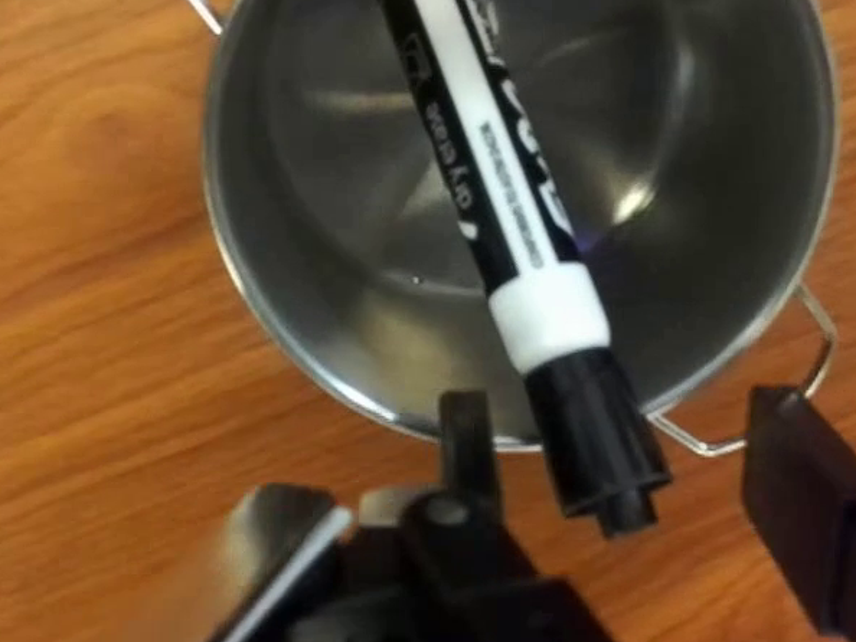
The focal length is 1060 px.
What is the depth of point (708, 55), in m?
0.207
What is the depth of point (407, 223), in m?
0.226
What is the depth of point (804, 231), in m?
0.163
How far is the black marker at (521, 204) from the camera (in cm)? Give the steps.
Physical span ≈ 1.6 cm
Edge pixels: (461, 228), (555, 191)
Span in the image = √((555 − 461)² + (228 − 191)²) = 101 px
Distance from the camera = focal length × physical span / span in the image = 1060 × 1.6 / 101 = 16.8 cm
